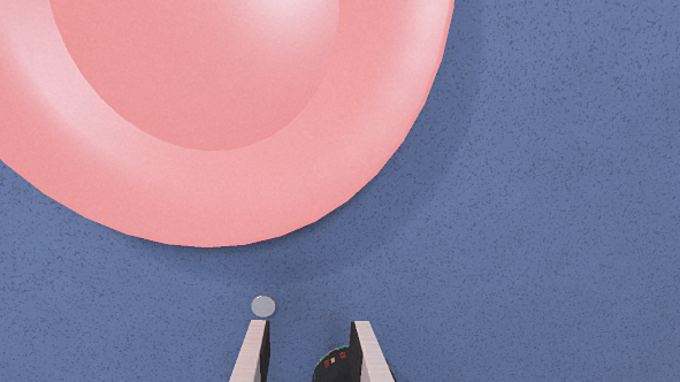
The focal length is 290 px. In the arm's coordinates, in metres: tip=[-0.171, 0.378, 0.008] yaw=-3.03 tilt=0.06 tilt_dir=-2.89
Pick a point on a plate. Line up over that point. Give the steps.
Plate: pixel (195, 79)
Where the gripper would land: (302, 276)
Gap right in the picture ~ -0.065 m
Gap up in the picture ~ 0.128 m
Picture right, in the arm's axes = (cos(yaw), sin(yaw)) = (cos(-3.03), sin(-3.03)) = (-0.994, -0.111)
Picture up, in the arm's axes = (-sin(yaw), cos(yaw)) = (0.111, -0.994)
Move = gap right * picture right + gap up * picture up = -0.065 * (-0.994, -0.111) + 0.128 * (0.111, -0.994) = (0.079, -0.120) m
Goal = tip + move = (-0.171, 0.378) + (0.079, -0.120) = (-0.092, 0.258) m
Distance to move = sqrt(0.079**2 + (-0.120)**2) = 0.144 m
Already lined up (within 0.02 m)? 0.144 >= 0.02, so no
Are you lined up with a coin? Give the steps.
Coin: pixel (262, 305)
Where the gripper would land: (302, 276)
Gap right in the picture ~ -0.030 m
Gap up in the picture ~ -0.022 m
Picture right, in the arm's axes = (cos(yaw), sin(yaw)) = (cos(-3.03), sin(-3.03)) = (-0.994, -0.111)
Picture up, in the arm's axes = (-sin(yaw), cos(yaw)) = (0.111, -0.994)
Move = gap right * picture right + gap up * picture up = -0.030 * (-0.994, -0.111) + (-0.022) * (0.111, -0.994) = (0.027, 0.025) m
Goal = tip + move = (-0.171, 0.378) + (0.027, 0.025) = (-0.144, 0.403) m
Distance to move = sqrt(0.027**2 + 0.025**2) = 0.037 m
Lined up (within 0.02 m)? 0.037 >= 0.02, so no
